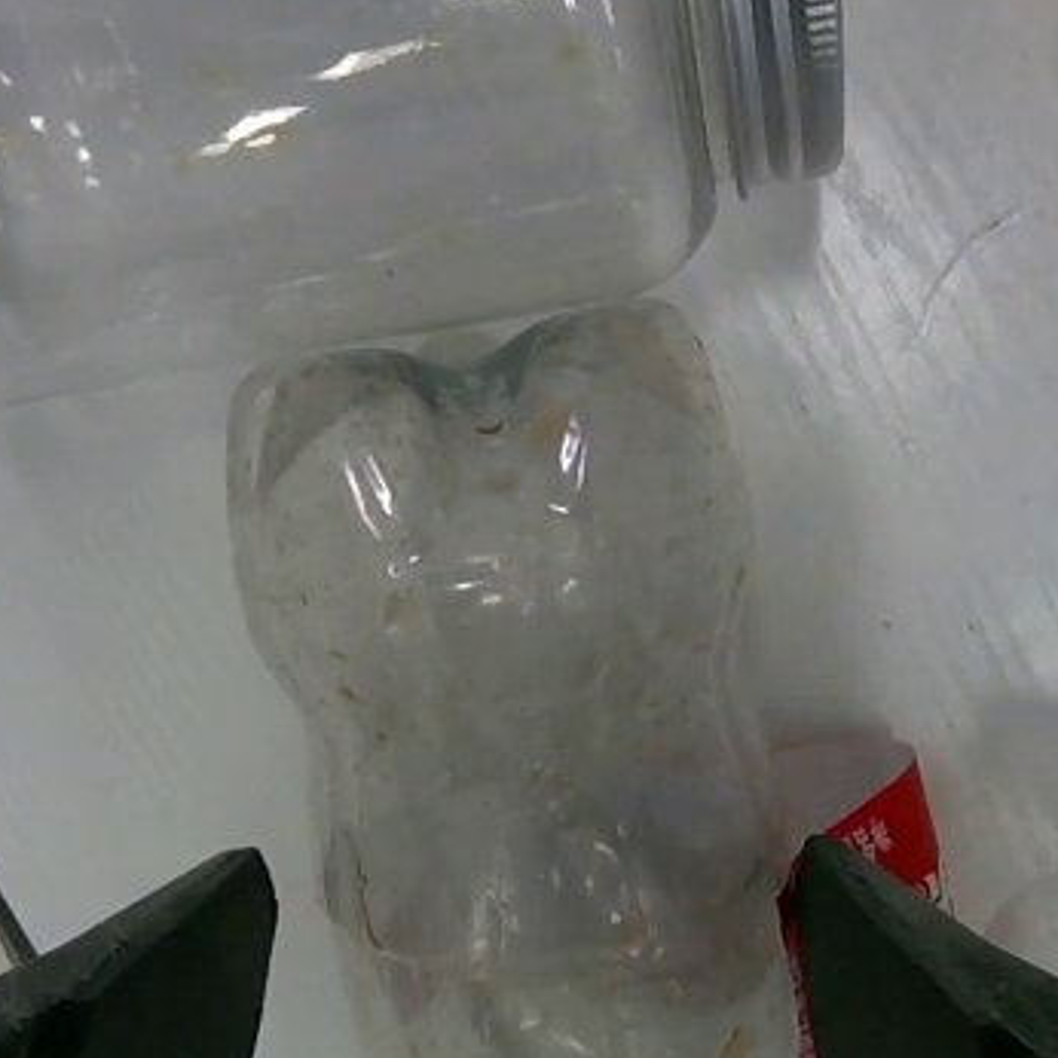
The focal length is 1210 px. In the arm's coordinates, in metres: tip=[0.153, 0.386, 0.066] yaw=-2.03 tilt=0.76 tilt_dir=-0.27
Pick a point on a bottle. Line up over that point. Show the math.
Bottle: at (496, 551)
Going straight down, the gripper lands at: (532, 868)
Error right in the image ≈ -0.001 m
Error up in the image ≈ 0.038 m
Image right, in the arm's axes = (cos(yaw), sin(yaw)) = (cos(-2.03), sin(-2.03)) = (-0.443, -0.896)
Image up, in the arm's axes = (-sin(yaw), cos(yaw)) = (0.896, -0.443)
Move = error right × image right + error up × image up = -0.001 × (-0.443, -0.896) + 0.038 × (0.896, -0.443) = (0.034, -0.016) m
Goal = tip + move = (0.153, 0.386) + (0.034, -0.016) = (0.187, 0.370) m
Length of the move = √(0.034² + (-0.016)²) = 0.038 m
Lined up before the move (within 0.02 m)? 0.038 ≥ 0.02, so no
